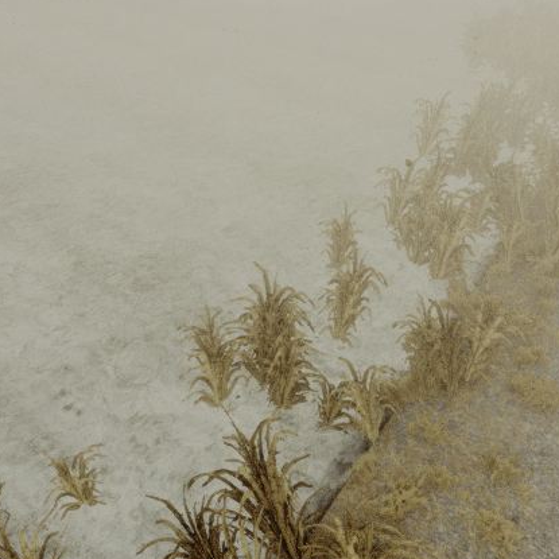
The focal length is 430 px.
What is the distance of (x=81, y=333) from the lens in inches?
279

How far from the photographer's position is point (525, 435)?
216 inches

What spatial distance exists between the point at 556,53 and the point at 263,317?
16.1 metres

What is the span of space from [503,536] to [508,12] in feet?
77.4

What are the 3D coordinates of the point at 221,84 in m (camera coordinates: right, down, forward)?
(-2.26, -7.54, 16.95)

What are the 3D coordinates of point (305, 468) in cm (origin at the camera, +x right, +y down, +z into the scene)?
(33, 246, 553)

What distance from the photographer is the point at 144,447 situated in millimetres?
5645

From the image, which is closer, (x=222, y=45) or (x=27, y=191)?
(x=27, y=191)

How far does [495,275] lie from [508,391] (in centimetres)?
280

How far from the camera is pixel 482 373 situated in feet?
18.5

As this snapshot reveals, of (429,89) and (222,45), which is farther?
(222,45)

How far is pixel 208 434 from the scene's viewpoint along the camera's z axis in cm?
584

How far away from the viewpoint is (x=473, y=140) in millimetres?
10401

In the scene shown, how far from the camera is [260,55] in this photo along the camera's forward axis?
1991cm

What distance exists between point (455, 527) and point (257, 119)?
13.1m

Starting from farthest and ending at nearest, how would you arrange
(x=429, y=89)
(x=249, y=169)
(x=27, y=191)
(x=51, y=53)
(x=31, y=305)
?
(x=51, y=53) > (x=429, y=89) > (x=249, y=169) > (x=27, y=191) > (x=31, y=305)

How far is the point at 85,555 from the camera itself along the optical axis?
15.3ft

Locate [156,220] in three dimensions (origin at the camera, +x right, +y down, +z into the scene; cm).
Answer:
(-277, -132, 975)

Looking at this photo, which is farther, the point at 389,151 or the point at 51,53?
the point at 51,53

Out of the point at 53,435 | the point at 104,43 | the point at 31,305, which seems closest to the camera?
the point at 53,435

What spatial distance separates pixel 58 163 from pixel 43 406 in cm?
770

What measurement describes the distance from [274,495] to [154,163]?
9.93m

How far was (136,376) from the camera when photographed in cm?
651
